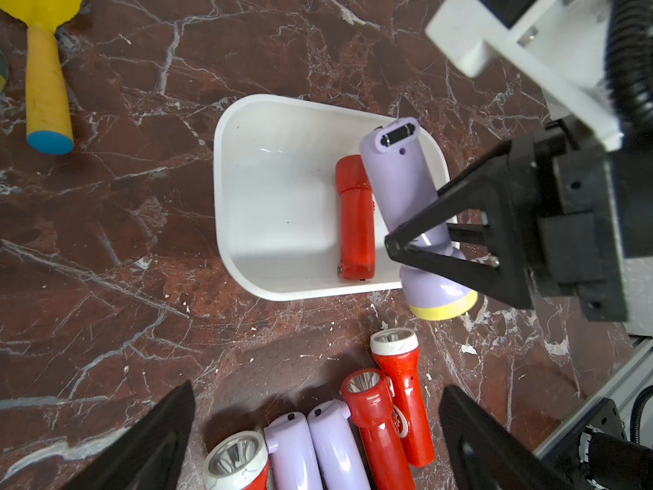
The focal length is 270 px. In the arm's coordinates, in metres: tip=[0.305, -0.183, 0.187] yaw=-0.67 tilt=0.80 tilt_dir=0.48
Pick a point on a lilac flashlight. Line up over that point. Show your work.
Lilac flashlight: at (401, 182)
Where the gripper would land: (241, 349)
Error right in the picture ≈ 0.066 m
Error up in the picture ≈ 0.099 m
Picture right, in the arm's axes = (cos(yaw), sin(yaw)) = (cos(-0.67), sin(-0.67)) = (0.784, -0.621)
Picture up, in the arm's axes = (-sin(yaw), cos(yaw)) = (0.621, 0.784)
Move = error right × picture right + error up × picture up = 0.066 × (0.784, -0.621) + 0.099 × (0.621, 0.784) = (0.113, 0.037) m
New position = tip + move = (0.305, -0.183) + (0.113, 0.037) = (0.418, -0.146) m
Distance to move = √(0.113² + 0.037²) = 0.119 m
Lined up before moving (within 0.02 m)? 0.119 ≥ 0.02, so no
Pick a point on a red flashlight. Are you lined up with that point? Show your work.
Red flashlight: at (356, 221)
Where the gripper would land: (241, 349)
Error right in the picture ≈ 0.103 m
Error up in the picture ≈ 0.116 m
Picture right, in the arm's axes = (cos(yaw), sin(yaw)) = (cos(-0.67), sin(-0.67)) = (0.784, -0.621)
Picture up, in the arm's axes = (-sin(yaw), cos(yaw)) = (0.621, 0.784)
Move = error right × picture right + error up × picture up = 0.103 × (0.784, -0.621) + 0.116 × (0.621, 0.784) = (0.153, 0.027) m
New position = tip + move = (0.305, -0.183) + (0.153, 0.027) = (0.458, -0.156) m
Distance to move = √(0.153² + 0.027²) = 0.155 m
Lined up (within 0.02 m)? 0.155 ≥ 0.02, so no
